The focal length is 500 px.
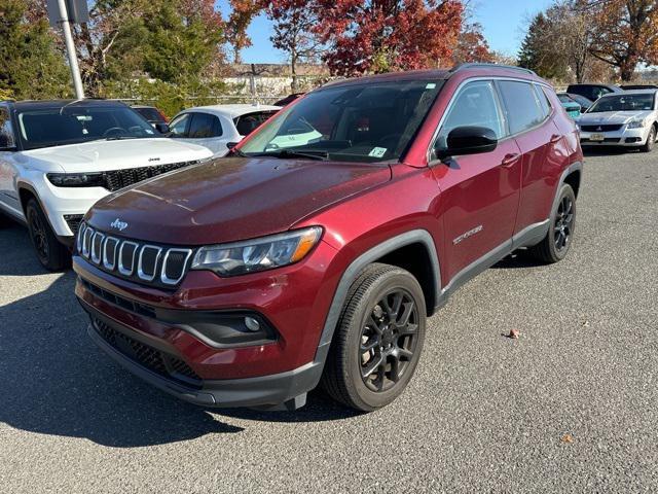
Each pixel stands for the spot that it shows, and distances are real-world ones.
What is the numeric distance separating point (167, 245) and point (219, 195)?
476 mm

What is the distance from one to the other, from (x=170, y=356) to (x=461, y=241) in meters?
1.87

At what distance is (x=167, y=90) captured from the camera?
18.3 meters

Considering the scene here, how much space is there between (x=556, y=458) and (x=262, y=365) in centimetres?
146

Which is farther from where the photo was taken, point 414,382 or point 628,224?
point 628,224

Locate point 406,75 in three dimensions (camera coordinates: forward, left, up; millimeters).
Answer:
(3609, -565, 1245)

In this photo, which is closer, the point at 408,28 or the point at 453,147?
the point at 453,147

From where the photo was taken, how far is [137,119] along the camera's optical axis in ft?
21.6

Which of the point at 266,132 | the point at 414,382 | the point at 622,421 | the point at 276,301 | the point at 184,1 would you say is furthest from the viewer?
the point at 184,1

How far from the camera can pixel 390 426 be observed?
2646 millimetres

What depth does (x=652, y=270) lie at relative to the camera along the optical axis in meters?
4.57

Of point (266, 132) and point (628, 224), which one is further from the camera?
point (628, 224)

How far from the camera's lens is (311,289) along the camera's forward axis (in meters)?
2.22

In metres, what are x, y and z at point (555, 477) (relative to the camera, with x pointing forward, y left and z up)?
(2.24, -1.02, -1.04)

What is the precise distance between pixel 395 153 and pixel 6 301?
385 centimetres

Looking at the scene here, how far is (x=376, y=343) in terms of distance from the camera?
2670 millimetres

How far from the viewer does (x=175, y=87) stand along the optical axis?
19000 mm

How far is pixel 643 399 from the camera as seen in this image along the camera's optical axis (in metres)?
2.73

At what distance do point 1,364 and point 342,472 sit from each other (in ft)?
8.54

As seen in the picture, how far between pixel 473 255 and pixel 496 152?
0.76m

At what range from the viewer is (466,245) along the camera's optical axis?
324cm

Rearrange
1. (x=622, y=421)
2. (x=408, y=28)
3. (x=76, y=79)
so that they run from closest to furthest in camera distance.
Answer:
(x=622, y=421) → (x=76, y=79) → (x=408, y=28)

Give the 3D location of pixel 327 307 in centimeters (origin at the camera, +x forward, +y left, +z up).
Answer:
(231, 1, -28)
